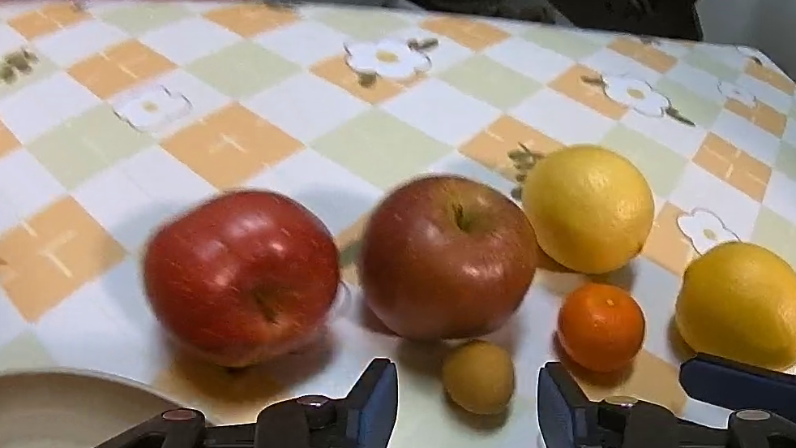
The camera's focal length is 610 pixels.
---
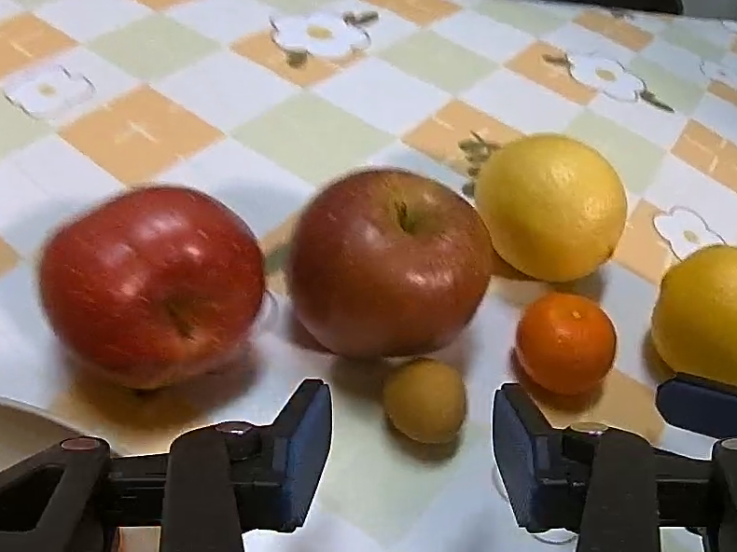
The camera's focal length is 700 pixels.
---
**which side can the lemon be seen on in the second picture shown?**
Right

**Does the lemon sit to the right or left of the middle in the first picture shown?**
Right

